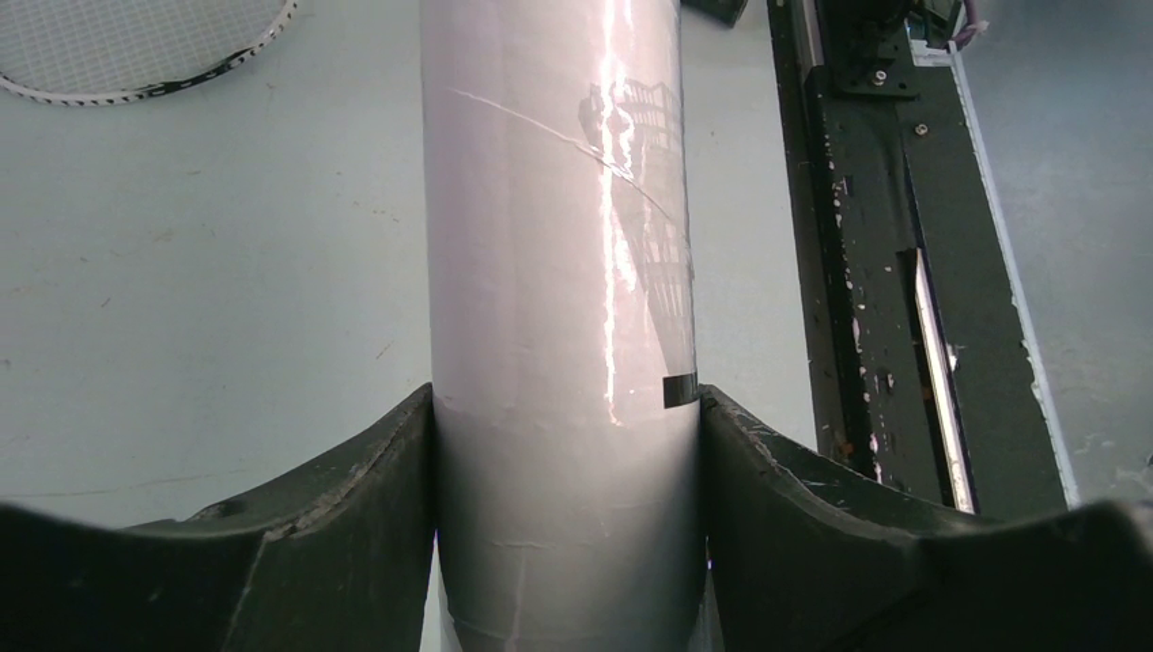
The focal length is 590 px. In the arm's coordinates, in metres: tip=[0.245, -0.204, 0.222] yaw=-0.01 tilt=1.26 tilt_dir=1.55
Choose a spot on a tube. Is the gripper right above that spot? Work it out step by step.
Tube: at (566, 408)
Spot straight below the gripper: (573, 397)
Gap right in the picture ~ -0.002 m
Gap up in the picture ~ -0.013 m
Picture right, in the arm's axes = (cos(yaw), sin(yaw)) = (cos(-0.01), sin(-0.01)) = (1.000, -0.010)
Picture up, in the arm's axes = (-sin(yaw), cos(yaw)) = (0.010, 1.000)
Move = gap right * picture right + gap up * picture up = -0.002 * (1.000, -0.010) + (-0.013) * (0.010, 1.000) = (-0.002, -0.013) m
Target = tip + move = (0.245, -0.204) + (-0.002, -0.013) = (0.243, -0.217) m
Length of the move = sqrt((-0.002)**2 + (-0.013)**2) = 0.013 m
Lined up (within 0.02 m)? 0.013 < 0.02, so yes
